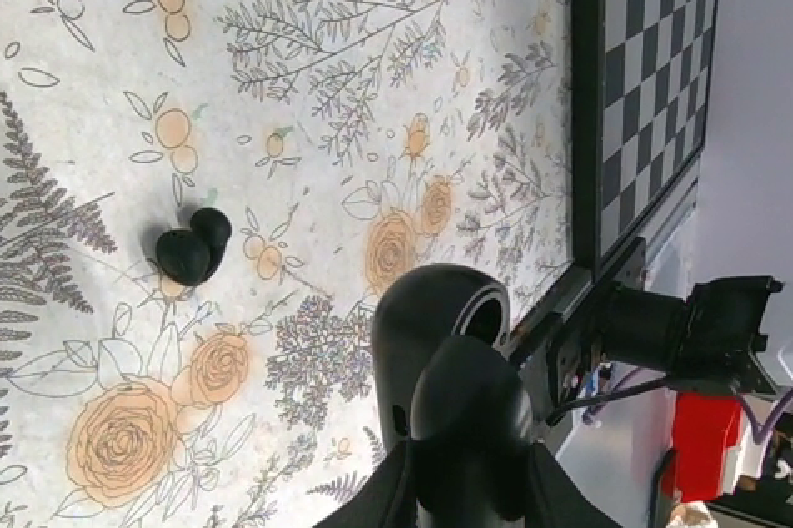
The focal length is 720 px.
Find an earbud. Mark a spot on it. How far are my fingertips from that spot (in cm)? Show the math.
Where the fingertips would meet: at (476, 451), depth ~ 14.9 cm
Earbud: at (190, 245), depth ~ 21.6 cm
Ahead = object depth - fingertip depth = 21.6 - 14.9 = 6.7 cm
Right of the fingertips ~ -8.7 cm
Down from the fingertips ~ -5.4 cm
Straight-line distance = sqrt(ahead**2 + right**2 + down**2) = sqrt(6.7**2 + (-8.7)**2 + (-5.4)**2) = 12.2 cm
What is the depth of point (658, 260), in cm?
73.8
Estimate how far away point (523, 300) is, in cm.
47.5
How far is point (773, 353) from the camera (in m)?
0.496
